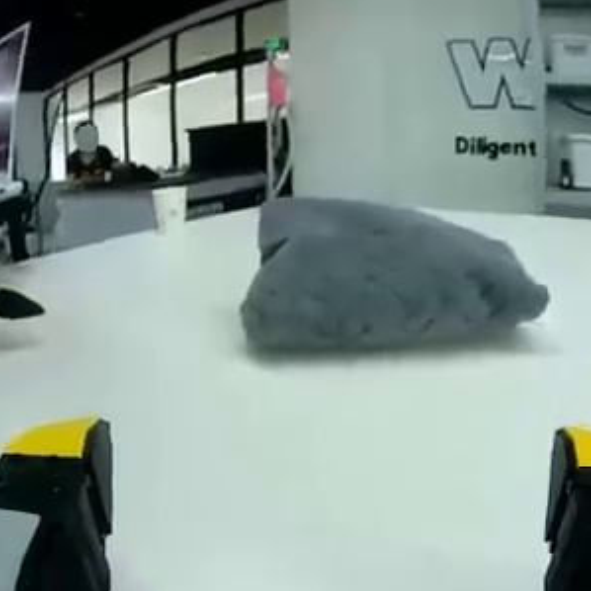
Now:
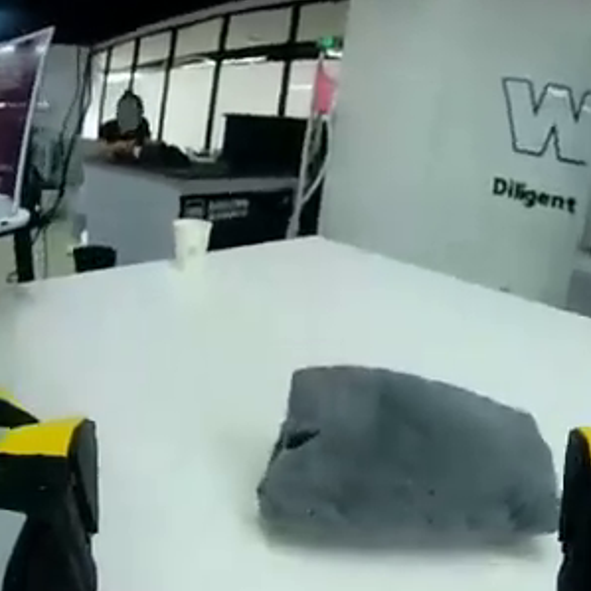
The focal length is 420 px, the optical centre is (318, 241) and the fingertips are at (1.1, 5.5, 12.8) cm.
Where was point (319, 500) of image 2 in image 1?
[299, 295]
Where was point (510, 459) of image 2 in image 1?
[475, 247]
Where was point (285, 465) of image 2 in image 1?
[264, 273]
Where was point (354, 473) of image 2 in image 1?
[328, 270]
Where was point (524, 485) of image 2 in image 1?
[492, 267]
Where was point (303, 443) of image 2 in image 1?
[276, 251]
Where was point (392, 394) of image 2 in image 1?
[351, 211]
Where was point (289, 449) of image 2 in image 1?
[266, 262]
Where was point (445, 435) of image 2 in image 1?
[408, 232]
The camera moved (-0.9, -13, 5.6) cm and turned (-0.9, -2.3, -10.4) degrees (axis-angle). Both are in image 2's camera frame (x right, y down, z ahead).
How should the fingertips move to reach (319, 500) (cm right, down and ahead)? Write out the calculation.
In image 1: (299, 295)
Lens distortion: too large to triangulate
Estimated depth ≈ 22.5 cm
Right of the camera ≈ 0.1 cm
Down from the camera ≈ 16.1 cm
Offset = (right, down, depth) - fingertips = (0.1, 16.1, 22.5) - (1.1, 5.5, 12.8) = (-1.0, 10.6, 9.7) cm
Between the fingers? no
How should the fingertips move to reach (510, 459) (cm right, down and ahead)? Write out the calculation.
In image 1: (475, 247)
Lens distortion: too large to triangulate
Estimated depth ≈ 23.4 cm
Right of the camera ≈ 13.0 cm
Down from the camera ≈ 14.8 cm
Offset = (right, down, depth) - fingertips = (13.0, 14.8, 23.4) - (1.1, 5.5, 12.8) = (11.9, 9.3, 10.6) cm
Between the fingers? no
